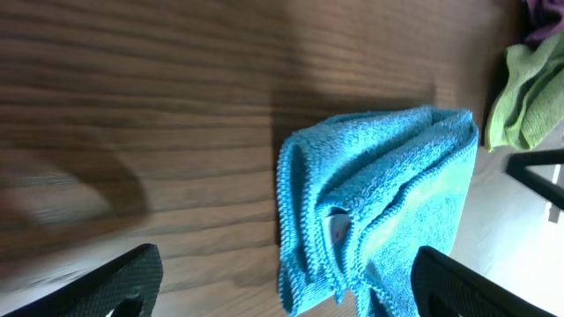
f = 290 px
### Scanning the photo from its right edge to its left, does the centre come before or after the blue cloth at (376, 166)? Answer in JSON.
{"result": "after"}

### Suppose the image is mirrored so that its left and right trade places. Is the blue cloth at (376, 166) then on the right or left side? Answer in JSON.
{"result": "left"}

